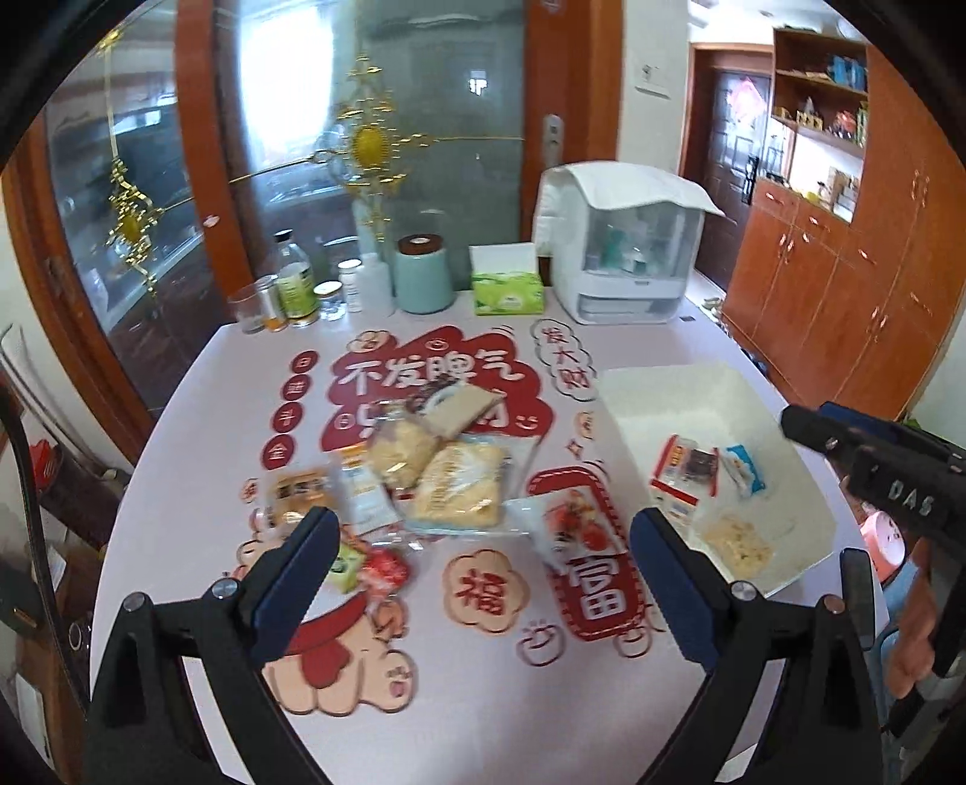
| far object the frosted snack pack at (x=565, y=524) vs the green tissue box at (x=498, y=293) | the green tissue box |
| farther from camera (the white appliance vs the teal canister) | the teal canister |
| the green tissue box at (x=498, y=293) span | 129 mm |
